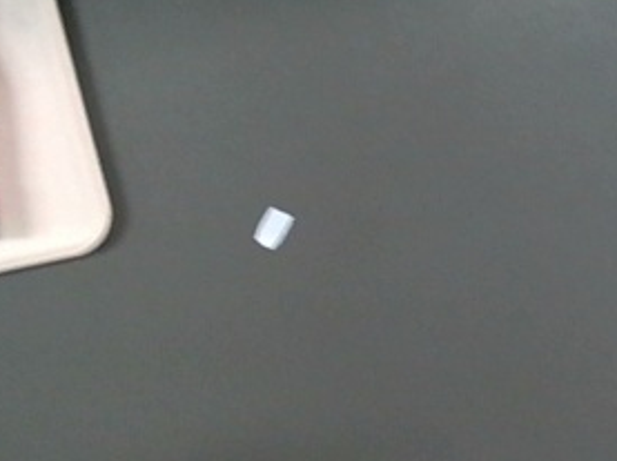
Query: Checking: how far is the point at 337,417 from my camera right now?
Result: 64.8 cm or so.
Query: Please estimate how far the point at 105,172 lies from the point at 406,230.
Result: About 22.6 cm.
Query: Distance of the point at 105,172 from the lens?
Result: It's 66.2 cm away.
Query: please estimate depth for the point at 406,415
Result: It's roughly 64.1 cm from the lens.
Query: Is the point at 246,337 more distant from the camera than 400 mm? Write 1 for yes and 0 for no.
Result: 1
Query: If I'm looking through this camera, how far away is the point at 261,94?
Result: Approximately 64.3 cm.
